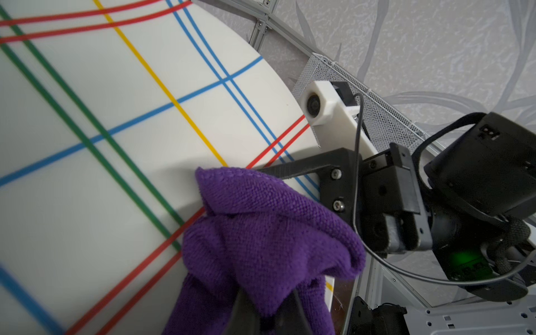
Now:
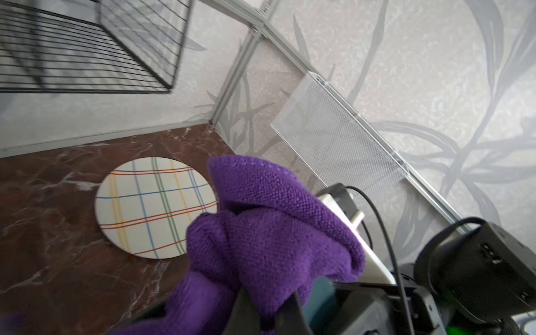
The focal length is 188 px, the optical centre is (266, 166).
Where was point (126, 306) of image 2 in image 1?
hidden
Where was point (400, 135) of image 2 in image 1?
[417, 106]
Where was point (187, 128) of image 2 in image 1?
hidden
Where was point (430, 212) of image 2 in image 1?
hidden
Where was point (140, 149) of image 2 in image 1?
hidden
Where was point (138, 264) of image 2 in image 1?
hidden
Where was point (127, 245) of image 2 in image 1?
hidden
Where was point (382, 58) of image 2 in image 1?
[390, 28]
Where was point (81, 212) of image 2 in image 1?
hidden
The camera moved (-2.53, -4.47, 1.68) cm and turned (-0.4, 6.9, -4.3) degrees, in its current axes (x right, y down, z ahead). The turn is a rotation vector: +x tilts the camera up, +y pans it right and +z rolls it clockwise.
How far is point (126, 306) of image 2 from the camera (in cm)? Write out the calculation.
Same point in image 1: hidden, so can't triangulate
Estimated depth ≈ 31.4 cm
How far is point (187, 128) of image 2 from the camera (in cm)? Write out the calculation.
Same point in image 1: hidden, so can't triangulate
Estimated depth ≈ 66.1 cm
